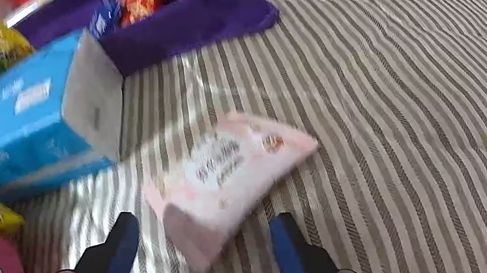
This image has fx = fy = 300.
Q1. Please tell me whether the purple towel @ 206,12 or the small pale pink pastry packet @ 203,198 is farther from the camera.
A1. the purple towel

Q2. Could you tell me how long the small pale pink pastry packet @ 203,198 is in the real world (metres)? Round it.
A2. about 0.08m

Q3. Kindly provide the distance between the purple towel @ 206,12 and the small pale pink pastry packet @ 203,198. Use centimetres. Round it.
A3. about 13cm

